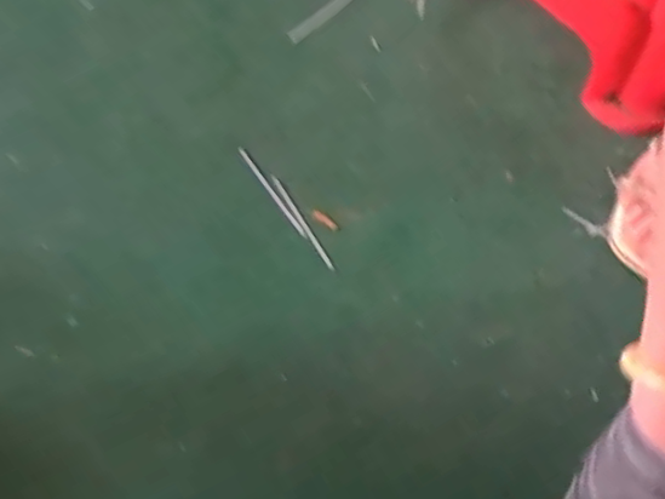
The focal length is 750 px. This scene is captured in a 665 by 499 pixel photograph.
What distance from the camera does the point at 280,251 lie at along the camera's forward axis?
0.755 metres

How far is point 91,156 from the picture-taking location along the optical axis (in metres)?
0.754

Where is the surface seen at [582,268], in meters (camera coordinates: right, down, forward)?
(0.249, 0.019, 0.735)

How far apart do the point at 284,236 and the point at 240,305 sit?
82mm

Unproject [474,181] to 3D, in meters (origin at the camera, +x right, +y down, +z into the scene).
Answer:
(0.149, -0.072, 0.782)

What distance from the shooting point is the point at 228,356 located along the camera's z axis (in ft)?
2.372

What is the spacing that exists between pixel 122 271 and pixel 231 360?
138mm

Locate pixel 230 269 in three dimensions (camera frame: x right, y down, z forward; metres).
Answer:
(-0.100, 0.020, 0.748)

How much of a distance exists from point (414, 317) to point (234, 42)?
35.9cm

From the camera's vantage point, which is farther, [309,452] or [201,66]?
[201,66]

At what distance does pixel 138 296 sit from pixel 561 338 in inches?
16.14

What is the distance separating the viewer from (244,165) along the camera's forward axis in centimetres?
79.0

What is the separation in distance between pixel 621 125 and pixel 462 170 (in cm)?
18.3

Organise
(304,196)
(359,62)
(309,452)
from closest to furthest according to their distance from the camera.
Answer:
(309,452) < (304,196) < (359,62)

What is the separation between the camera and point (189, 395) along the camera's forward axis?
71.6 cm

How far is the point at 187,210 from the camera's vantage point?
2.513 ft

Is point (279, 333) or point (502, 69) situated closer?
point (279, 333)

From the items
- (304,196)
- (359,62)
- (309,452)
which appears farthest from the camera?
(359,62)

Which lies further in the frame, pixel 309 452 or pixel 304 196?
pixel 304 196

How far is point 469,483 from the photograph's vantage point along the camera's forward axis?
672 mm

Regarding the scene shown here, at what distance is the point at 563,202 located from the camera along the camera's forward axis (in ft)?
2.500

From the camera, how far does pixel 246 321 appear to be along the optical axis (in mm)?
731

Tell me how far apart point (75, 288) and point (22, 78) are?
0.213 m
